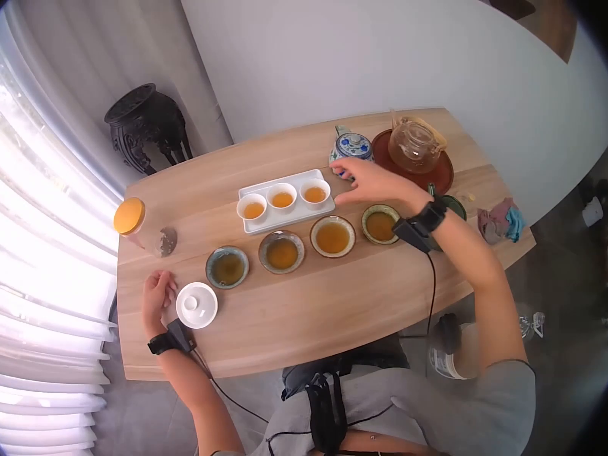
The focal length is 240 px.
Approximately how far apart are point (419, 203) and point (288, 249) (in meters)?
0.264

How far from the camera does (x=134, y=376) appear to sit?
36.2 centimetres

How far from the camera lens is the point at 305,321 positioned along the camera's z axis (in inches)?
16.44

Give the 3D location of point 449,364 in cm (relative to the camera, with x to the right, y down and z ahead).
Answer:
(63.9, 57.6, 73.2)

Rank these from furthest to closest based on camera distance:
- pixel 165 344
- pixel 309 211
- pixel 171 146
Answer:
pixel 171 146, pixel 309 211, pixel 165 344

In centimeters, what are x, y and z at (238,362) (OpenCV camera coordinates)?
(-12.3, 26.2, 38.9)

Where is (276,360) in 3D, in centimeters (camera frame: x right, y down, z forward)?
(-4.8, 25.1, 39.2)

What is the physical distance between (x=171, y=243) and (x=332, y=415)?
48.7cm

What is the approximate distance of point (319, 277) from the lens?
44.1 cm

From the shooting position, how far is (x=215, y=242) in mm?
519

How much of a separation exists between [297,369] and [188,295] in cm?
32.7

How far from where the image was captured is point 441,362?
0.818 m

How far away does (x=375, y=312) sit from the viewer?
417 mm

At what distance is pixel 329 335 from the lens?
1.328 feet

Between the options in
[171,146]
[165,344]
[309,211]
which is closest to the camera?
[165,344]

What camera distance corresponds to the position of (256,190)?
0.520 m

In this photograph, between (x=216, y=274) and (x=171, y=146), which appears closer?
(x=216, y=274)

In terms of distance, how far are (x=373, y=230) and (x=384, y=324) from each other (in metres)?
0.187

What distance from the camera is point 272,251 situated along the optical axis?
0.464m

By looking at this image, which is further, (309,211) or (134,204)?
(309,211)

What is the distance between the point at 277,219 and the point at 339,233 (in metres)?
0.140

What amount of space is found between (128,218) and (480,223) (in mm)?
804
